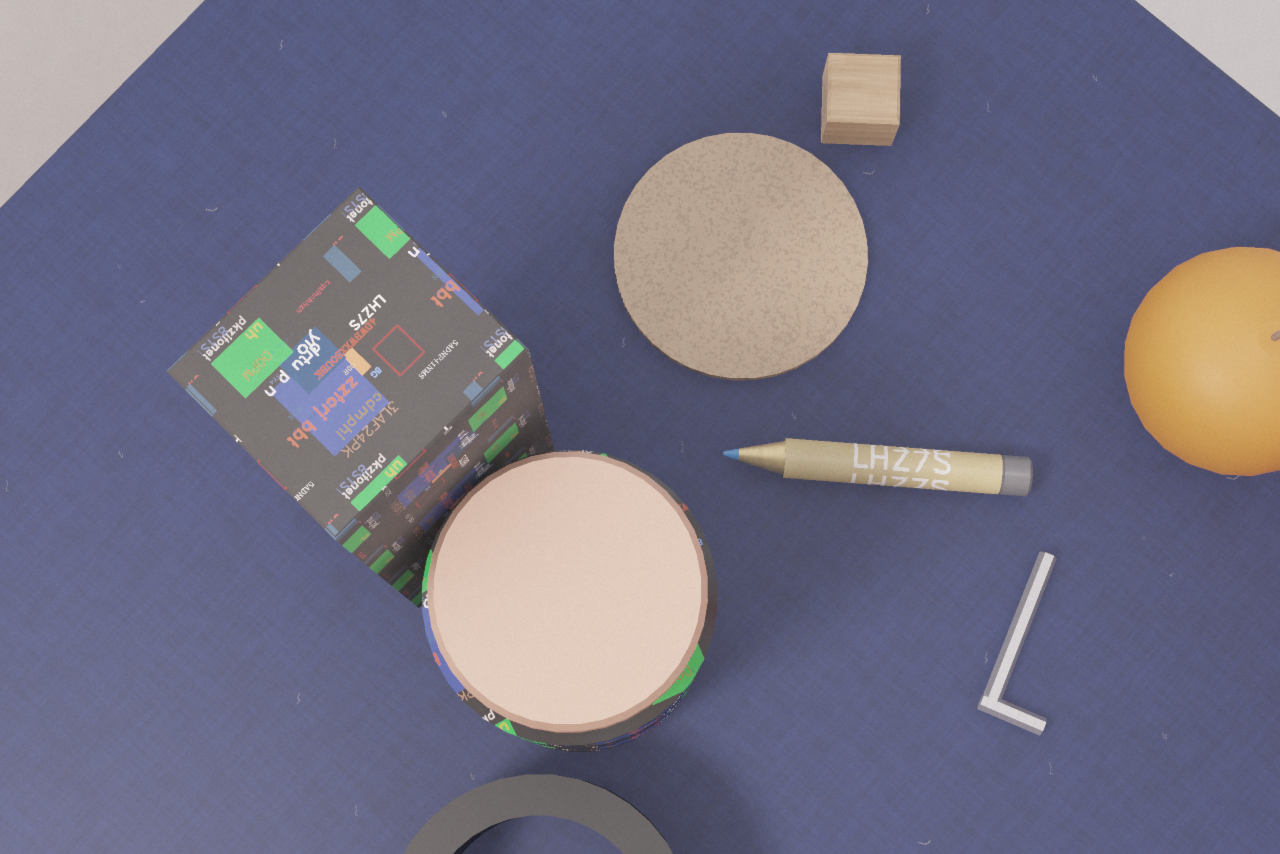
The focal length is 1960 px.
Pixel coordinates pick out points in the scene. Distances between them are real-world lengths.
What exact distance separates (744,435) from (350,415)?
0.759 feet

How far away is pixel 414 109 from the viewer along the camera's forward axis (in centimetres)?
74.3

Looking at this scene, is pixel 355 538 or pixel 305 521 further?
pixel 305 521

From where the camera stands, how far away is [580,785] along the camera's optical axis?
0.651 m

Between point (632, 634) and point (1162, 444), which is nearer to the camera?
point (632, 634)

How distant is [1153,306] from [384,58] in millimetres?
300

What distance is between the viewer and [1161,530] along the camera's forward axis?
71.4 centimetres

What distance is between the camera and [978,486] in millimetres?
706

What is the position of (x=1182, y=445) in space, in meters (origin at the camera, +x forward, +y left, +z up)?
(0.676, -0.187, -0.006)

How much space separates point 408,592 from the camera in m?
0.666

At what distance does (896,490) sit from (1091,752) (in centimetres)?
11.6

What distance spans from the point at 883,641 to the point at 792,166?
0.180 m

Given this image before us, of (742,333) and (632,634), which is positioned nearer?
(632,634)

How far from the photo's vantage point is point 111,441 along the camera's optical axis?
2.363ft

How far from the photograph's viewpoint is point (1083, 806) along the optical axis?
2.285 feet

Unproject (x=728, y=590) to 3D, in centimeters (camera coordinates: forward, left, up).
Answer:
(71.0, -3.2, -5.9)

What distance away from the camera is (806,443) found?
0.708 m
